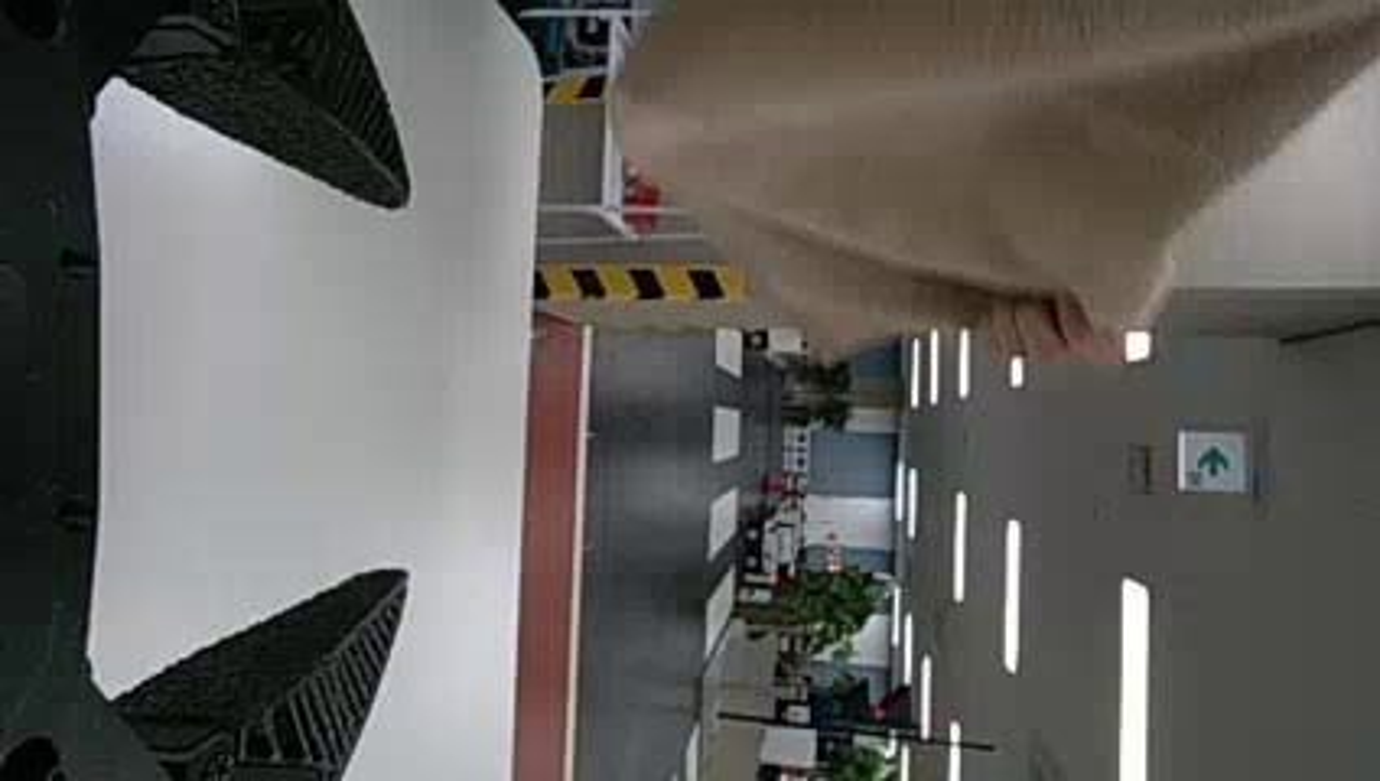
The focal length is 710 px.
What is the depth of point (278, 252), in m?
0.336
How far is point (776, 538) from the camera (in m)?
9.348
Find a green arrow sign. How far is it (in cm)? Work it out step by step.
Location: (1215, 460)
Edge pixels: (1214, 431), (1214, 493)
Size in pixels = 493 - 431 = 62 px
Real size: about 23.9 cm
Distance from the camera = focal length * real size / size in pixels = 710 * 23.9 / 62 = 273.7 cm
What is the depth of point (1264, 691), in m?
2.628
